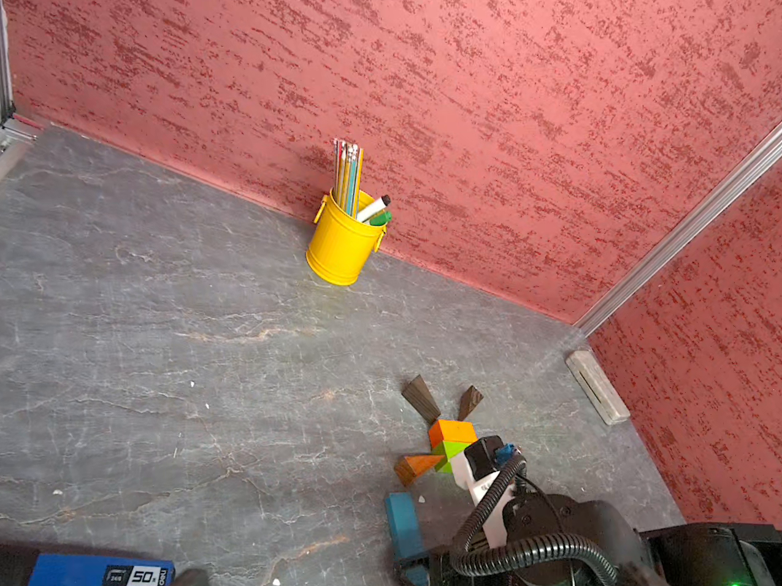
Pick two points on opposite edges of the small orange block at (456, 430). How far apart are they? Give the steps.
Real size ≈ 6.7 cm
Edges: (429, 435), (474, 428)
Size in the image = √((474 − 429)² + (435 − 428)²) = 46 px
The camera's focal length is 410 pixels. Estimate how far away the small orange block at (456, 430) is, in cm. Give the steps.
Depth = focal length × real size / size in the image = 410 × 6.7 / 46 = 59.7 cm
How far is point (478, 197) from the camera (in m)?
0.79
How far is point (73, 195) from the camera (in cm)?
51.4
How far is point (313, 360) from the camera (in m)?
0.55
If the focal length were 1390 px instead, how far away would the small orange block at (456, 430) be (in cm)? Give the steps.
Depth = focal length × real size / size in the image = 1390 × 6.7 / 46 = 202.5 cm
